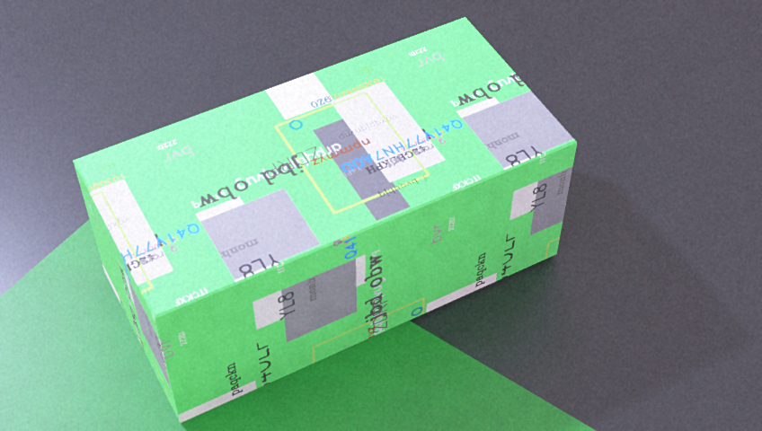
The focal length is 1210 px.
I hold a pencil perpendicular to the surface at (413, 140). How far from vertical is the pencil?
0 degrees.

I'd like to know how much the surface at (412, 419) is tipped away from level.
0 degrees.

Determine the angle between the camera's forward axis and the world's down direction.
40 degrees.

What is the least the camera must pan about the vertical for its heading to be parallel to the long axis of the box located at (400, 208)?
61 degrees.

